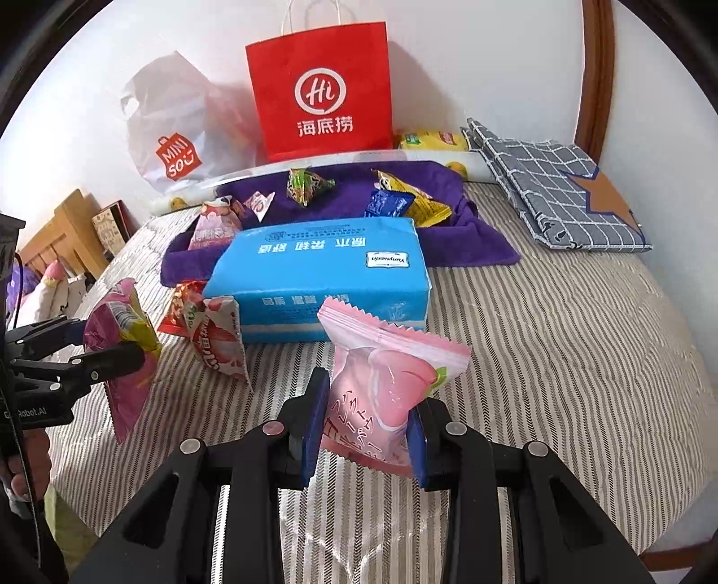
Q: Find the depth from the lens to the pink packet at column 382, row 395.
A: 9.4 cm
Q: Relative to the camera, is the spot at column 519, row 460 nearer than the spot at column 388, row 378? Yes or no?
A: yes
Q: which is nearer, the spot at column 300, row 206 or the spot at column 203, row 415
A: the spot at column 203, row 415
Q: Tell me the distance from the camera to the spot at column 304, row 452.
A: 6.9 cm
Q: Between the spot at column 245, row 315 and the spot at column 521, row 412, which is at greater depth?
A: the spot at column 245, row 315
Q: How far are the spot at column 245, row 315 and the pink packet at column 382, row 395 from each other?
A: 12.6 cm
